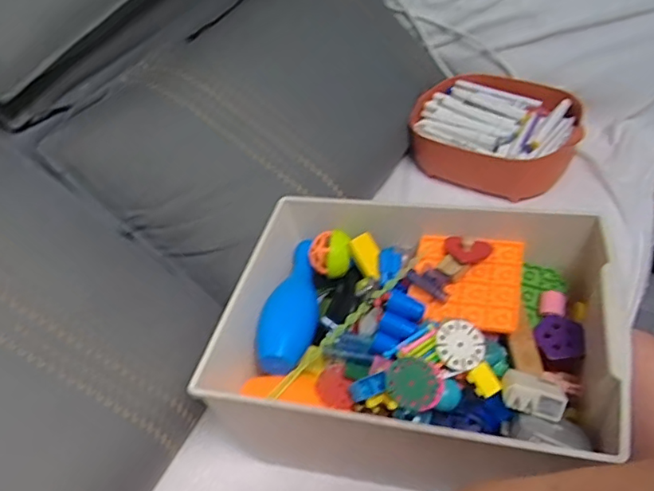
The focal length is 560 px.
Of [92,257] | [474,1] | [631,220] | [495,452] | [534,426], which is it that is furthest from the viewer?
[474,1]

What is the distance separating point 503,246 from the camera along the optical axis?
2.157 feet

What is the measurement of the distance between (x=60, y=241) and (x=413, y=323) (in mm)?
494

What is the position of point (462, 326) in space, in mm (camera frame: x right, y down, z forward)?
(143, 85, 575)

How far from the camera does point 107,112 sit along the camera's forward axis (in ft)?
2.63

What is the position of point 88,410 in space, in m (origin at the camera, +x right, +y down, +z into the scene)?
(-0.253, 0.176, 0.614)

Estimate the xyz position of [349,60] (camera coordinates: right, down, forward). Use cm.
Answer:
(4.4, -35.5, 106.5)

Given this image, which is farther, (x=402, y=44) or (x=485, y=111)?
(x=402, y=44)

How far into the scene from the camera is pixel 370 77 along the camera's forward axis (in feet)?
3.51

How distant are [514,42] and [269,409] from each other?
797 mm

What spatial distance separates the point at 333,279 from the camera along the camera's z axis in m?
0.72

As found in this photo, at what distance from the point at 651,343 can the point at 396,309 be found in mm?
292

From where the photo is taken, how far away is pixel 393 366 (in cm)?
56.9

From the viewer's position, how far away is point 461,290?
0.64 m

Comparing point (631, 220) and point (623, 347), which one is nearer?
point (623, 347)

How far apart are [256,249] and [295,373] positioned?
0.16 meters

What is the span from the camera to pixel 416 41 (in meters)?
1.08

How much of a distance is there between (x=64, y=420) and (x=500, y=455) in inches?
17.41

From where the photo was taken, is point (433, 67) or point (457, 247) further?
point (433, 67)

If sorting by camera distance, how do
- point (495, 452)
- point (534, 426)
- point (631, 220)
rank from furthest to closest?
point (631, 220) → point (534, 426) → point (495, 452)

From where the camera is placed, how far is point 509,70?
100.8cm

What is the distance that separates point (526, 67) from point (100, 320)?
2.696 ft

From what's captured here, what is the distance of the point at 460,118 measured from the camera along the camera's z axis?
0.92 meters
